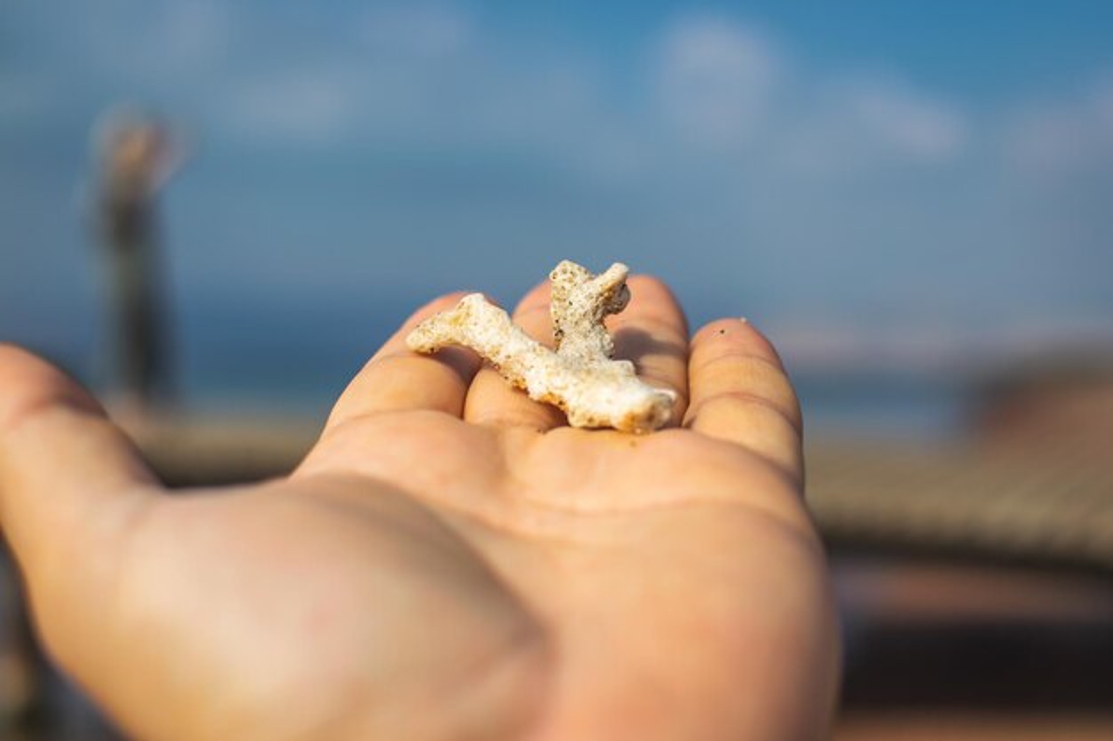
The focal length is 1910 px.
Before I go further, how long is the piece of white coral?
[A] 7.3 centimetres [B] 4.1 centimetres

B

what depth is the piece of white coral at
[A] 31.3 centimetres [B] 62.9 centimetres

A

